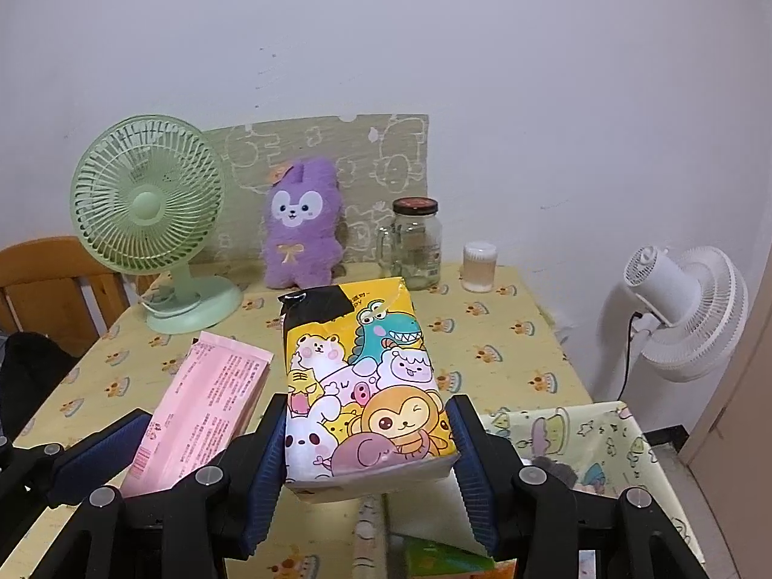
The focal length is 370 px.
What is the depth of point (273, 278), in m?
0.624
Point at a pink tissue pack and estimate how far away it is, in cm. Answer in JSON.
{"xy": [209, 399], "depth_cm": 13.5}
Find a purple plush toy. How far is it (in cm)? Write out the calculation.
Pixel: (300, 249)
Opposite edges: (265, 224), (336, 222)
Size in pixels = sqrt((336 - 265)^2 + (224 - 222)^2) = 71 px
Real size: about 12.1 cm
Distance = focal length * real size / size in pixels = 370 * 12.1 / 71 = 63.1 cm
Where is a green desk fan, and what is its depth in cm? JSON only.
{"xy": [146, 187], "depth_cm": 37.5}
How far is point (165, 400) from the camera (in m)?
0.133
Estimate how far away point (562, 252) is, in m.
0.689
